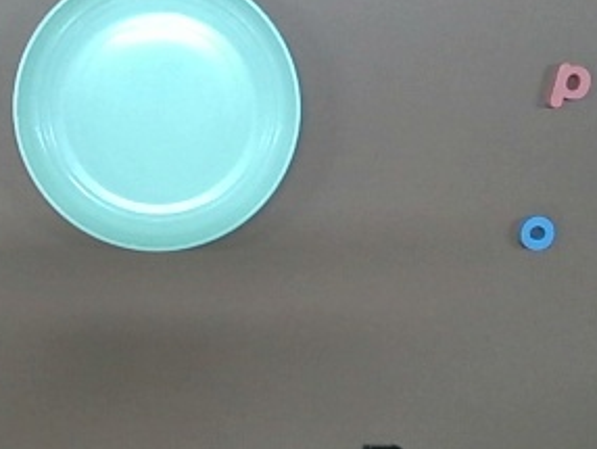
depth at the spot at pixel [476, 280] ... 24.8in
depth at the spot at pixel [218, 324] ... 23.9in
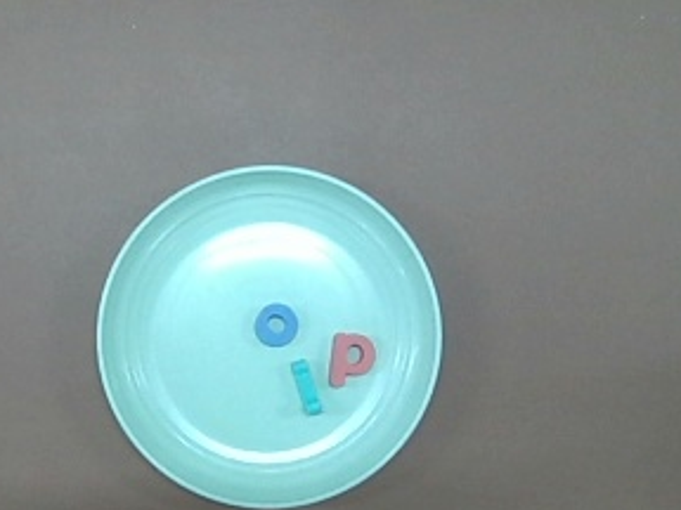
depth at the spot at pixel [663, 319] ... 23.0in
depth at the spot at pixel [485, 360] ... 22.3in
